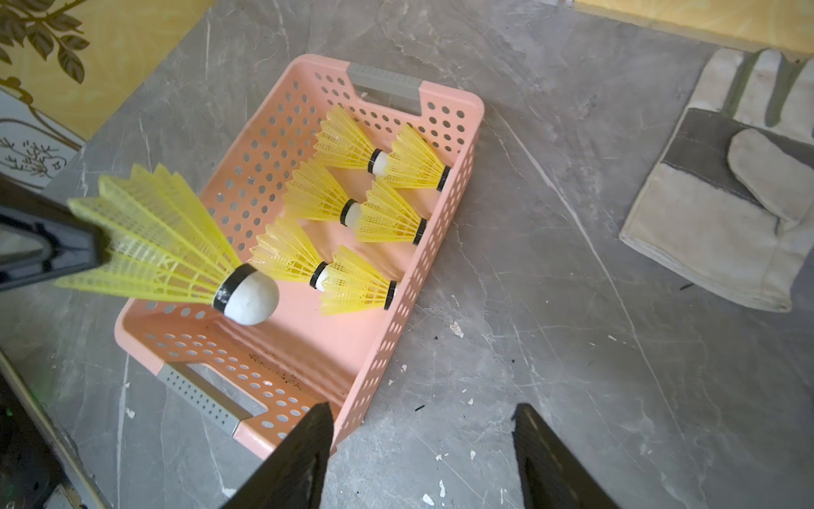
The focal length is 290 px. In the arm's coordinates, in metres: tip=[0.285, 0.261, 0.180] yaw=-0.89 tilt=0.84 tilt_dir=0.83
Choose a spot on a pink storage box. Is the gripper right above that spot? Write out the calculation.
Pink storage box: pixel (303, 359)
Going straight down, the gripper lands at: (449, 392)
Error right in the picture ≈ -0.144 m
Error up in the picture ≈ 0.027 m
Picture right, in the arm's axes = (cos(yaw), sin(yaw)) = (cos(-0.89), sin(-0.89)) = (0.629, -0.777)
Picture up, in the arm's axes = (-sin(yaw), cos(yaw)) = (0.777, 0.629)
Move = error right × picture right + error up × picture up = -0.144 × (0.629, -0.777) + 0.027 × (0.777, 0.629) = (-0.070, 0.129) m
Target = tip + move = (0.285, 0.261) + (-0.070, 0.129) = (0.215, 0.390) m
Length of the move = √((-0.070)² + 0.129²) = 0.147 m
Lined up (within 0.02 m)? 0.147 ≥ 0.02, so no
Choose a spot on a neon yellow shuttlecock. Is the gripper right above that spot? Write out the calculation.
Neon yellow shuttlecock: pixel (357, 289)
Going straight down, the gripper lands at: (449, 392)
Error right in the picture ≈ -0.077 m
Error up in the picture ≈ 0.081 m
Picture right, in the arm's axes = (cos(yaw), sin(yaw)) = (cos(-0.89), sin(-0.89)) = (0.629, -0.777)
Picture up, in the arm's axes = (-sin(yaw), cos(yaw)) = (0.777, 0.629)
Move = error right × picture right + error up × picture up = -0.077 × (0.629, -0.777) + 0.081 × (0.777, 0.629) = (0.015, 0.111) m
Target = tip + move = (0.285, 0.261) + (0.015, 0.111) = (0.300, 0.372) m
Length of the move = √(0.015² + 0.111²) = 0.112 m
Lined up (within 0.02 m)? 0.112 ≥ 0.02, so no
